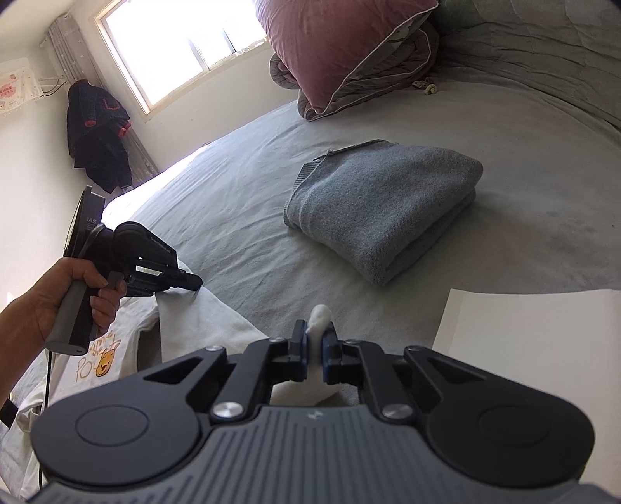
Question: In this picture, how far from the camera is point (394, 420)?
[A] 7.5 centimeters [B] 5.4 centimeters
Answer: B

Question: In this picture, how far from the camera is point (261, 282)?
[A] 31.3 centimeters [B] 15.7 centimeters [C] 7.9 centimeters [D] 62.6 centimeters
Answer: A

Question: In this picture, how far from the camera is point (392, 80)?
[A] 117.9 centimeters [B] 202.5 centimeters [C] 40.0 centimeters [D] 68.7 centimeters
Answer: D

